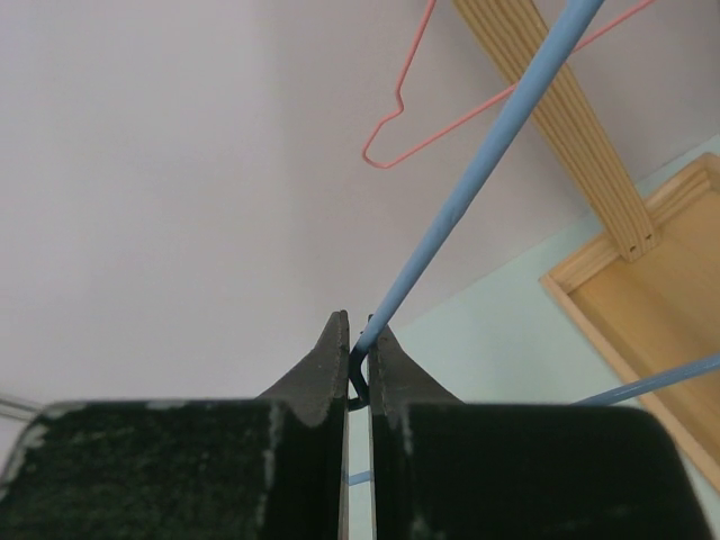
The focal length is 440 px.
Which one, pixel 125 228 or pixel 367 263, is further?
pixel 367 263

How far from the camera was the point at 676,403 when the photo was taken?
440 millimetres

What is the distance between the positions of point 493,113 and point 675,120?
9.30 inches

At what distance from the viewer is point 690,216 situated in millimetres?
520

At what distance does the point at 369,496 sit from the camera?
0.65m

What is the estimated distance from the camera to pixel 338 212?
0.58 m

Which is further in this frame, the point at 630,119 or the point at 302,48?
the point at 630,119

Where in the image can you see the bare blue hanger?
[477, 170]

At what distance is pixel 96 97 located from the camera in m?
0.44

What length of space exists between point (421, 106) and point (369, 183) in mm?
114

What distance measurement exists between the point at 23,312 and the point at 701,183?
0.94 meters

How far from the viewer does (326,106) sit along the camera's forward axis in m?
0.48

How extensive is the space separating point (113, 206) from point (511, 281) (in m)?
0.55

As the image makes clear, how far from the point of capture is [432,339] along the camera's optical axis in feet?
2.33

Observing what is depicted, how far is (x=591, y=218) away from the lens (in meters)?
0.62

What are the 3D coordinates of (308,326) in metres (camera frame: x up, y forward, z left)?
(-0.091, 0.745, 0.095)

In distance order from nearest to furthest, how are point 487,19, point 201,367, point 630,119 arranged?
point 487,19 < point 630,119 < point 201,367

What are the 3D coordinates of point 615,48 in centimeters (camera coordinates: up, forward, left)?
(23.9, 46.3, -26.7)
